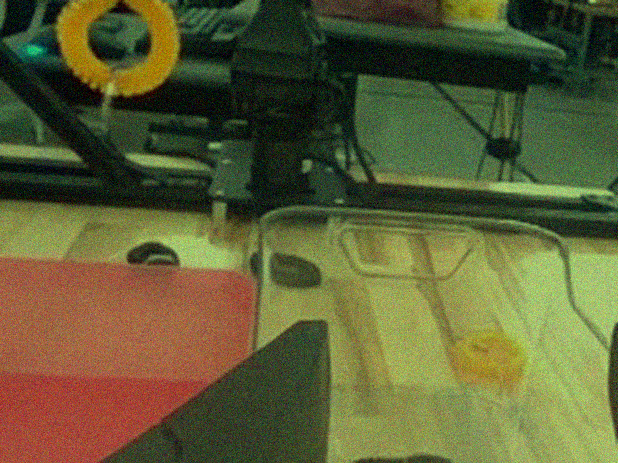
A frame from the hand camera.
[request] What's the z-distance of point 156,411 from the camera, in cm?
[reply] roughly 44.9 centimeters
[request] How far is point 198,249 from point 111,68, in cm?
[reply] roughly 37.5 centimeters
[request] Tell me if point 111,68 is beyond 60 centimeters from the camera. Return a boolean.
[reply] false
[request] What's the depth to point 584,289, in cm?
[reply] roughly 65.8 centimeters
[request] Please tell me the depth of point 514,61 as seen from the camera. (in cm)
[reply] roughly 107.0 centimeters
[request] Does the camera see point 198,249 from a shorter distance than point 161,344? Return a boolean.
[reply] false
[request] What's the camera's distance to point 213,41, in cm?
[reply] roughly 116.9 centimeters
